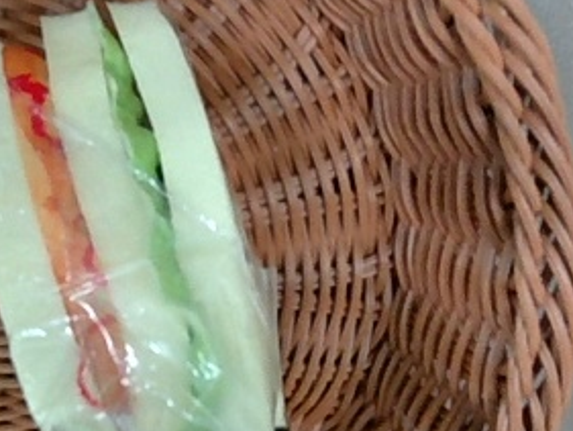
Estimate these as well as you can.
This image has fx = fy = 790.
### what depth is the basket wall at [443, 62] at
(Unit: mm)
I'd estimate 167 mm.

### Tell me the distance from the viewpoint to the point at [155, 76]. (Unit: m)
0.167 m or so.

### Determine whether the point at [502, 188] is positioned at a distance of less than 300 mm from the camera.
yep

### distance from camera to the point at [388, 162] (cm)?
Its depth is about 21.1 cm.

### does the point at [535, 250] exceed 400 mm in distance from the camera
nope

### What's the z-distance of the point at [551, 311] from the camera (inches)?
It's roughly 7.0 in from the lens.

